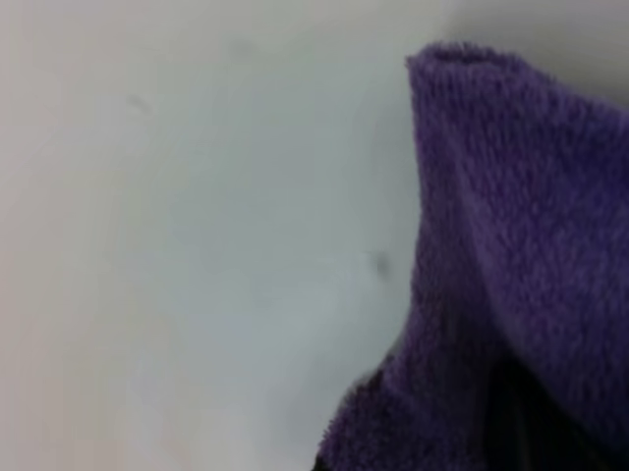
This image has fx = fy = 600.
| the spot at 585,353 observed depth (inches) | 4.6 |
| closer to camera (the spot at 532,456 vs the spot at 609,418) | spot at 532,456 |
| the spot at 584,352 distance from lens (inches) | 4.6 |
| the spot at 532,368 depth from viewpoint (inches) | 4.7 |
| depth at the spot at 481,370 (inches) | 5.1 |
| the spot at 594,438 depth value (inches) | 4.5 |
